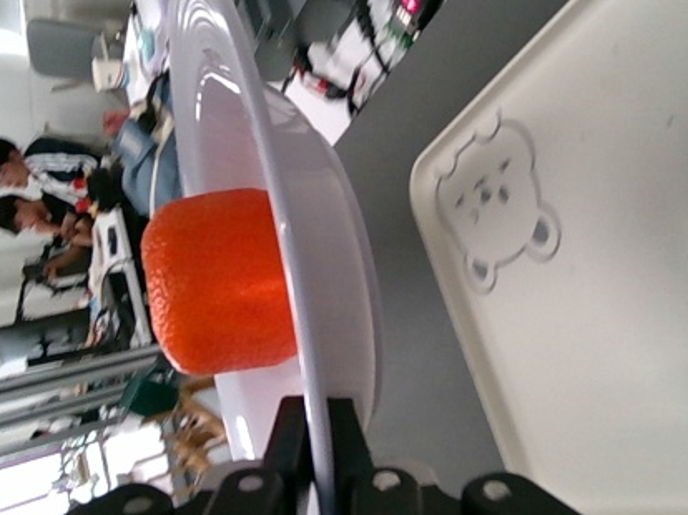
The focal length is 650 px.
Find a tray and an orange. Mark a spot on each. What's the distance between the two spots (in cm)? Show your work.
Tray: pixel (680, 233), depth ≈ 31.2 cm
Orange: pixel (218, 283), depth ≈ 19.7 cm
Difference across the image ≈ 20.1 cm
Depth difference = 31.2 - 19.7 = 11.5 cm
Straight-line distance = √(difference across the image² + depth difference²) = √(20.1² + 11.5²) = 23.2 cm
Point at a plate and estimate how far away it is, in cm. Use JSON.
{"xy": [316, 248], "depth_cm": 15.0}
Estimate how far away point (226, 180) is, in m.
0.27
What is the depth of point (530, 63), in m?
0.38
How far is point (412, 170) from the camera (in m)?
0.49
